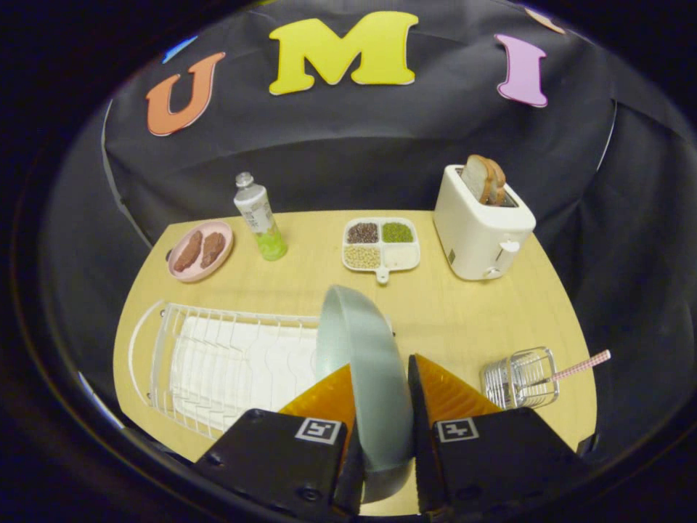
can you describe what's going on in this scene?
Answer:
a two-fingered gripper is holding a pale bowl or plate over a light wooden table, near a white dish rack. around it are a toaster with bread in it, a bottle with green at the bottom, a pink plate of brown food, a divided tray and a wire basket. behind the table is a black cloth with colourful letters on it.
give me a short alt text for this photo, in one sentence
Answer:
a robot gripper holds a pale dish above a table set with a dish rack, a toaster and other kitchen items.
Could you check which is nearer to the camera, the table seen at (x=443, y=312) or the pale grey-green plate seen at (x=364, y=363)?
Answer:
The pale grey-green plate.
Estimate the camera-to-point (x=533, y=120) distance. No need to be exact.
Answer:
366 mm.
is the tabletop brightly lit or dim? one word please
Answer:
bright
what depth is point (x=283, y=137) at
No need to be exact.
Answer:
509 mm.
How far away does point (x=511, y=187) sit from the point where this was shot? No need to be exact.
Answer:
572 mm.
